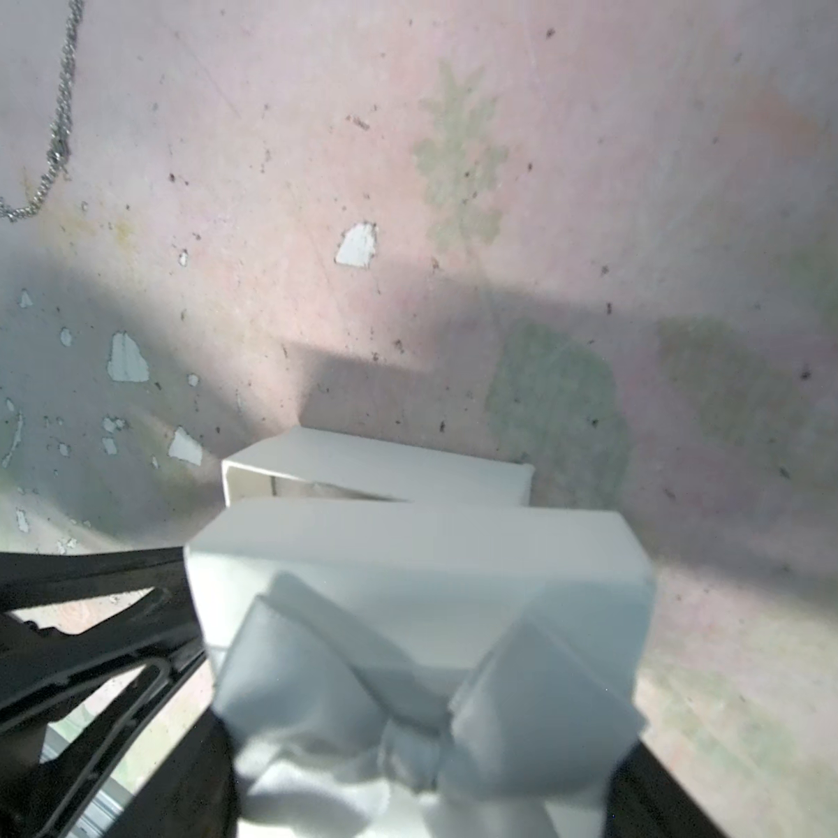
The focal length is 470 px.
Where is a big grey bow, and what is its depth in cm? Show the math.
Location: (536, 734)
Edges: (214, 711), (636, 739)
Apparent size = √((636 - 214)² + (739 - 711)²) = 423 px
Real size ≈ 6.2 cm
Distance from the camera = focal length · real size / apparent size = 470 · 6.2 / 423 = 6.9 cm
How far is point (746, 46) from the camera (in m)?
0.082
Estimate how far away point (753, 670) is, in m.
0.111
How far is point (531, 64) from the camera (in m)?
0.095
